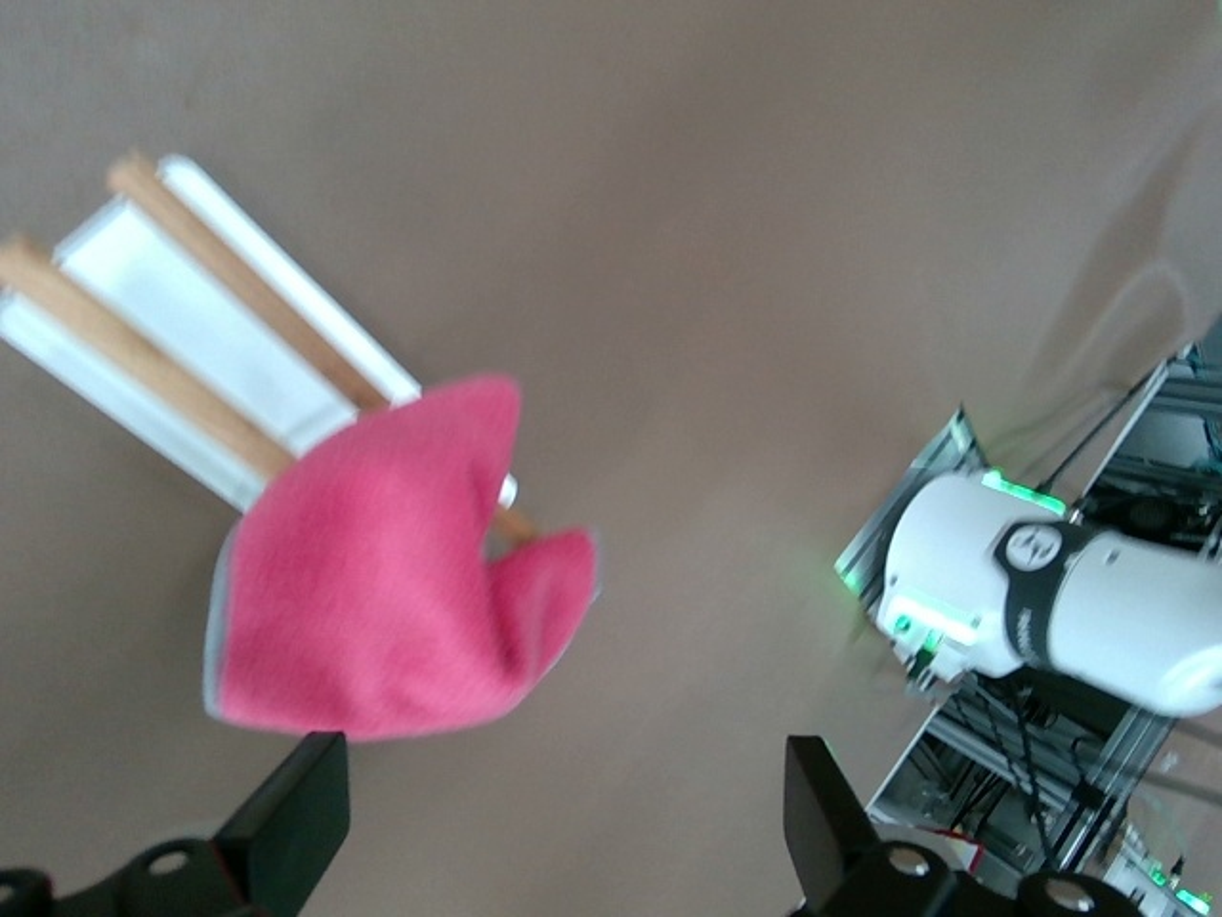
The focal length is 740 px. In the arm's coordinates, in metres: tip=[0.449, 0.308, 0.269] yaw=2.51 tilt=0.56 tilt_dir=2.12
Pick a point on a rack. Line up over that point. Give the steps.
Rack: pixel (199, 327)
Spot straight below the gripper: (425, 569)
Offset right in the image ≈ -0.054 m
Offset up in the image ≈ 0.073 m
Image right, in the arm's axes = (cos(yaw), sin(yaw)) = (cos(2.51), sin(2.51)) = (-0.807, 0.590)
Image up, in the arm's axes = (-sin(yaw), cos(yaw)) = (-0.590, -0.807)
Move = offset right * image right + offset up * image up = -0.054 * (-0.807, 0.590) + 0.073 * (-0.590, -0.807) = (0.001, -0.091) m
Target = tip + move = (0.449, 0.308) + (0.001, -0.091) = (0.450, 0.217) m
Length of the move = sqrt(0.001^2 + (-0.091)^2) = 0.091 m
Lined up before moving (within 0.02 m)? 0.091 >= 0.02, so no
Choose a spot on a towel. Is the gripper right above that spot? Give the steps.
Towel: pixel (384, 593)
Spot straight below the gripper: (425, 569)
Offset right in the image ≈ -0.013 m
Offset up in the image ≈ -0.007 m
Image right, in the arm's axes = (cos(yaw), sin(yaw)) = (cos(2.51), sin(2.51)) = (-0.807, 0.590)
Image up, in the arm's axes = (-sin(yaw), cos(yaw)) = (-0.590, -0.807)
Move = offset right * image right + offset up * image up = -0.013 * (-0.807, 0.590) + (-0.007) * (-0.590, -0.807) = (0.015, -0.002) m
Target = tip + move = (0.449, 0.308) + (0.015, -0.002) = (0.464, 0.306) m
Length of the move = sqrt(0.015^2 + (-0.002)^2) = 0.015 m
Lined up (within 0.02 m)? 0.015 < 0.02, so yes
